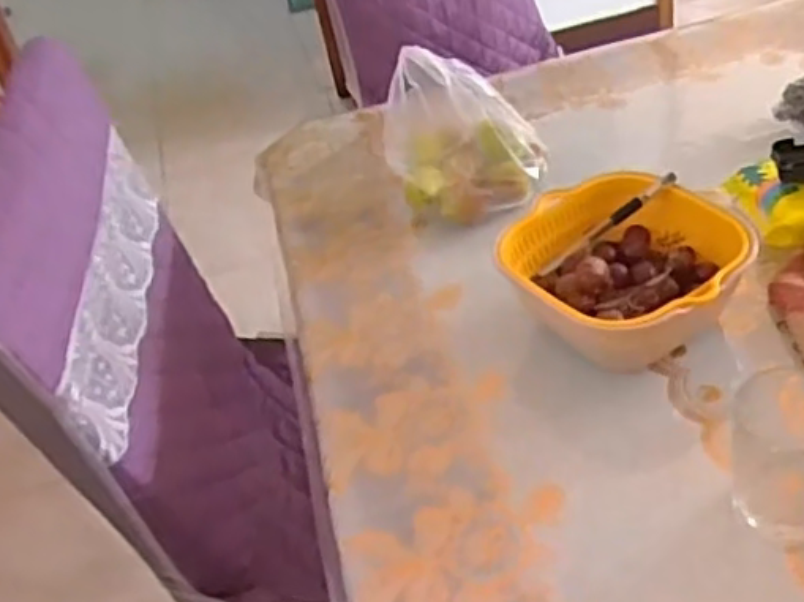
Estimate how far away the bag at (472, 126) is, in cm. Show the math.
Opposite edges: (459, 60), (459, 224)
Physical size across the view ≈ 16.0 cm
Apparent size = 224 - 60 = 164 px
Focal length ≈ 930 px
Depth = focal length × physical size / apparent size = 930 × 16.0 / 164 = 90.7 cm
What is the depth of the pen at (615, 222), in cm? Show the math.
Opposite edges: (540, 276), (675, 173)
Physical size across the view ≈ 14.1 cm
Apparent size = √((675 - 540)² + (276 - 173)²) = 170 px
Depth = focal length × physical size / apparent size = 930 × 14.1 / 170 = 77.1 cm
